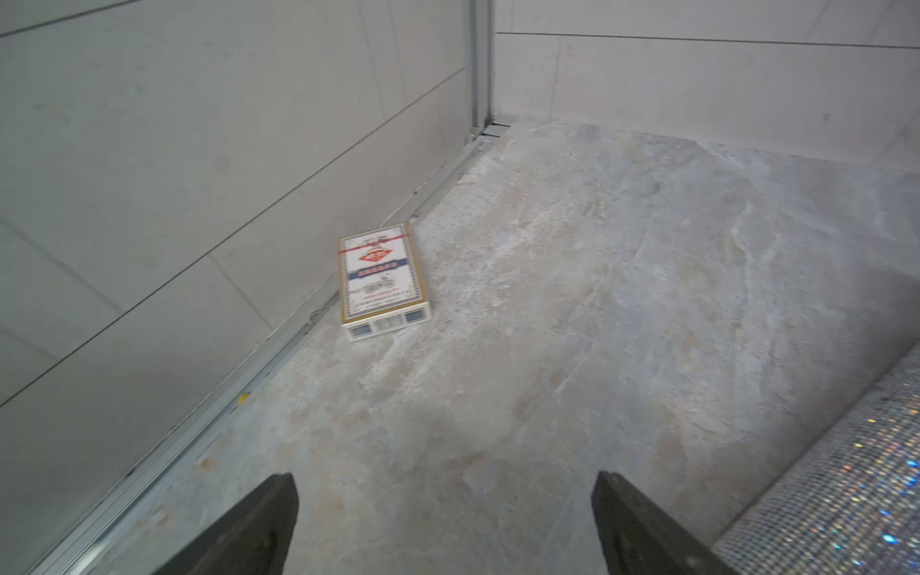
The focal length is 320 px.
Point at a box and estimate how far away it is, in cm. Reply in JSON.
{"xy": [385, 300], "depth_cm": 21.3}
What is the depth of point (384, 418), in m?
0.184
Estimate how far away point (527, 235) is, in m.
0.265
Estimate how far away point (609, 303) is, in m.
0.215
